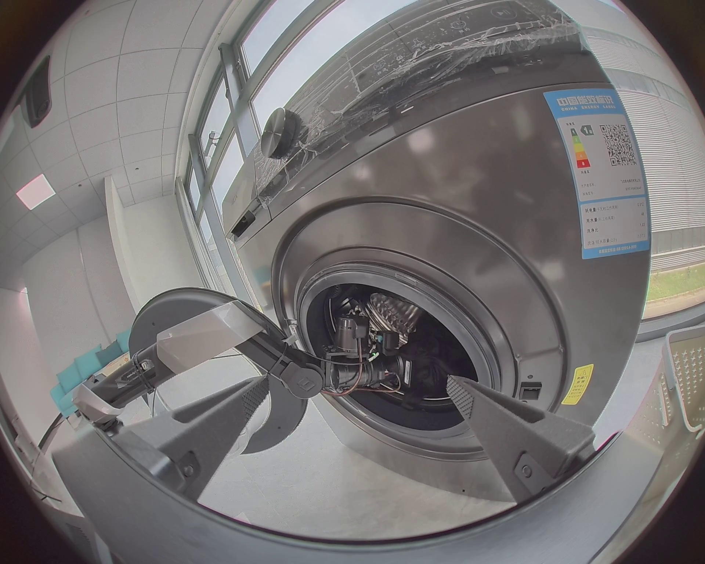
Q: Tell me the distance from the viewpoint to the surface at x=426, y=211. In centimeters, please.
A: ~13.5 cm
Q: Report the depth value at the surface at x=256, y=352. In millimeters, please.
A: ~249 mm
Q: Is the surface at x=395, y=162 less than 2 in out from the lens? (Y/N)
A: N
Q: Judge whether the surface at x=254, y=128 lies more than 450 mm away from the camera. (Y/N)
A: Y
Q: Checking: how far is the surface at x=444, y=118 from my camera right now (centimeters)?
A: ~9.5 cm
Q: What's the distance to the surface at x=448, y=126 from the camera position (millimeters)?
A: ~97 mm
